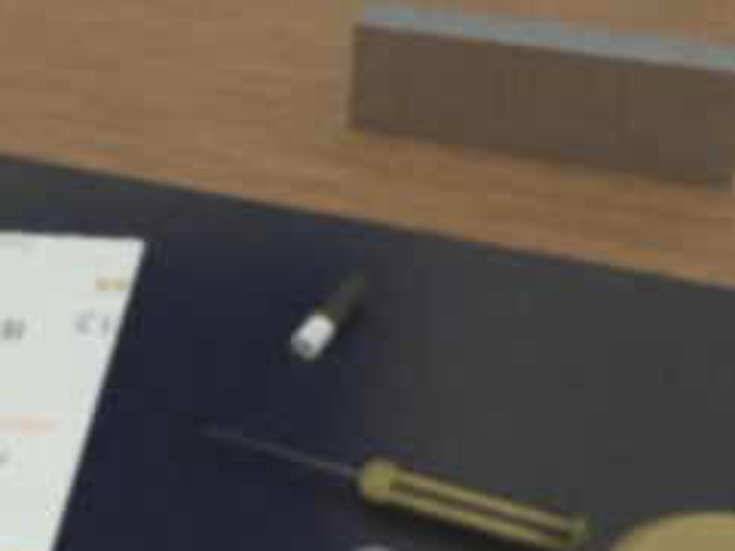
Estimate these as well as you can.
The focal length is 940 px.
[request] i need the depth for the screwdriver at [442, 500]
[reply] The screwdriver at [442, 500] sits about 30.6cm away.
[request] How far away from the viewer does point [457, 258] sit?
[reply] That's 42.1cm.
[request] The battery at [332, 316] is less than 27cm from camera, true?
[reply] no
